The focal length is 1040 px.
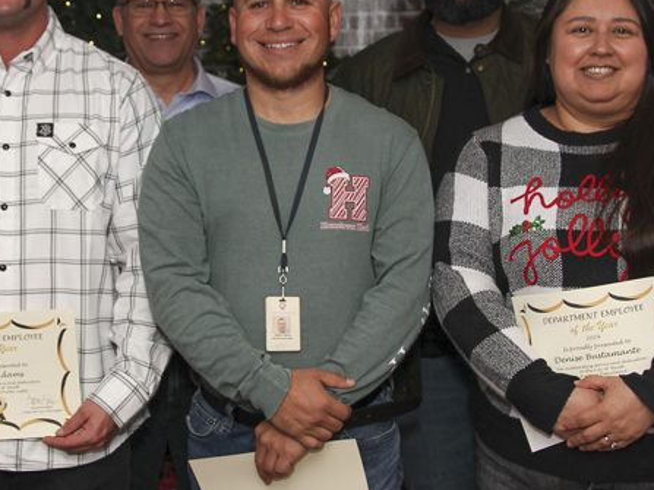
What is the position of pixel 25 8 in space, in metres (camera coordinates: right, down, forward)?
(-0.65, -0.51, 2.21)

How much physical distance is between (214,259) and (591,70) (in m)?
0.85

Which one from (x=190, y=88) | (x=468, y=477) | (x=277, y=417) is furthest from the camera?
(x=190, y=88)

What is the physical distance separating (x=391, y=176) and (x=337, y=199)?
13 cm

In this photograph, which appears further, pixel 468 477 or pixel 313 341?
pixel 468 477

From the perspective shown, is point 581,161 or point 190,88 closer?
point 581,161

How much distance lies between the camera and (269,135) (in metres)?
2.17

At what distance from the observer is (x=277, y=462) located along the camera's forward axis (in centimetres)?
207

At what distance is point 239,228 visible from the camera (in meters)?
2.11

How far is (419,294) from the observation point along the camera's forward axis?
2136 mm

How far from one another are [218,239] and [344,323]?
0.31 meters

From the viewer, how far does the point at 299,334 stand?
209cm

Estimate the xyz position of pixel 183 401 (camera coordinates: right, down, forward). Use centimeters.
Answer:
(-36, 39, 259)

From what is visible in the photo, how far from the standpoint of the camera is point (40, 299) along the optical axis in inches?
84.6

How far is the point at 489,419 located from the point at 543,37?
2.67 feet

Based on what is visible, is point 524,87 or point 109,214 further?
point 524,87

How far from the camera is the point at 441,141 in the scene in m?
2.67

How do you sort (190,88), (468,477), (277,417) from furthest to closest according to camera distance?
(190,88)
(468,477)
(277,417)

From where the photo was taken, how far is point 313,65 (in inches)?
85.6

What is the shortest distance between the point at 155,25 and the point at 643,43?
4.92 feet

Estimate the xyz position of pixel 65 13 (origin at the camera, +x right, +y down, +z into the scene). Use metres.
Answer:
(-1.00, -0.88, 3.94)

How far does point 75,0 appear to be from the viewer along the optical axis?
3991 mm

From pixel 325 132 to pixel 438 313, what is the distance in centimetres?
44
